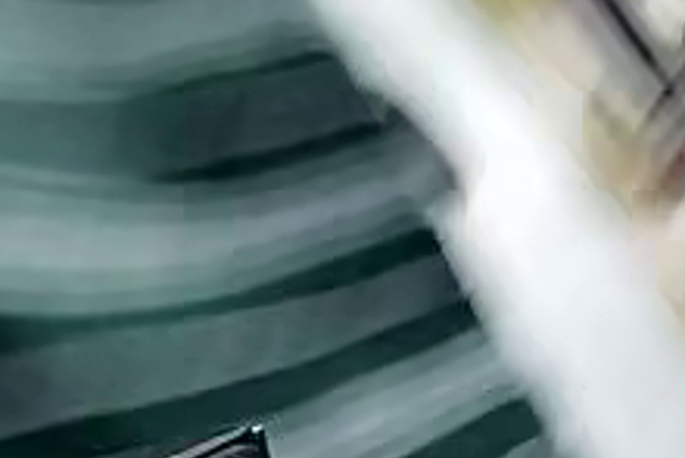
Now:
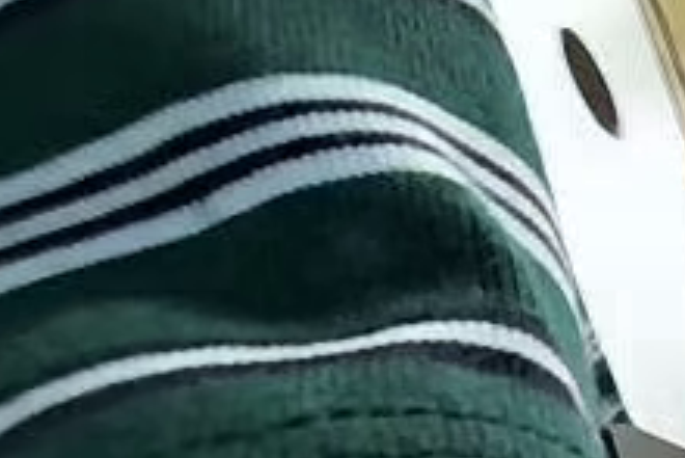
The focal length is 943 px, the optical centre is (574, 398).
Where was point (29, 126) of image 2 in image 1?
moved
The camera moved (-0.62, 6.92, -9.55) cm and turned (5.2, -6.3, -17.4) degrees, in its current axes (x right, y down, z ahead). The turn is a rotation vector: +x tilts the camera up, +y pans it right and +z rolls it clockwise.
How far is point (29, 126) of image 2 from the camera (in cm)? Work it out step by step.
In image 1: it moved, so can't triangulate
Depth by eye ~ 8.1 cm
